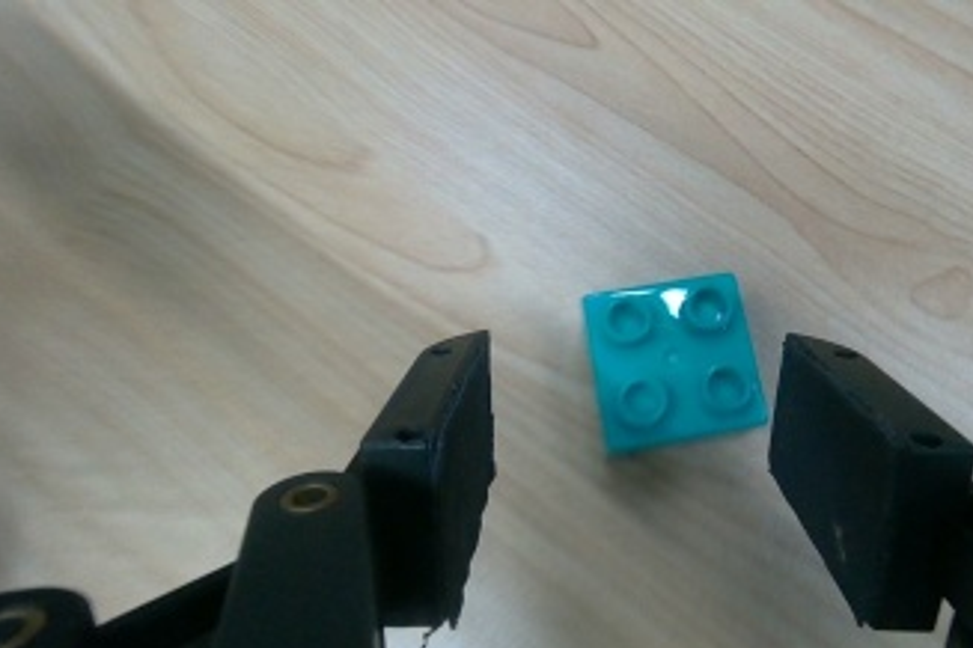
direct distance the table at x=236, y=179–the teal brick at x=673, y=361 (meters): 0.12
the teal brick real width (meters): 0.03
depth reading for the table (meters): 0.16
